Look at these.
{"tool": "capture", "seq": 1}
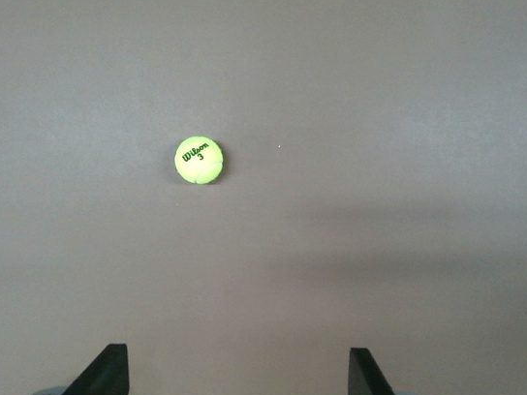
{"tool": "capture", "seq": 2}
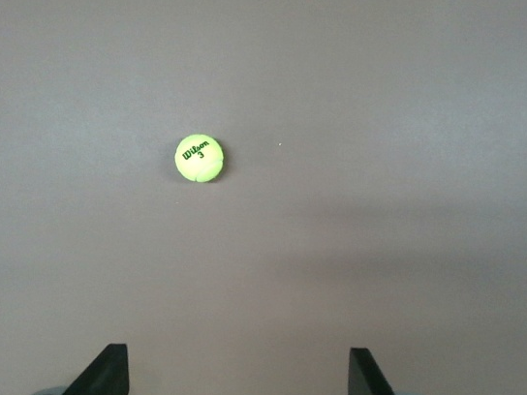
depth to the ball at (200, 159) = 52.2 cm
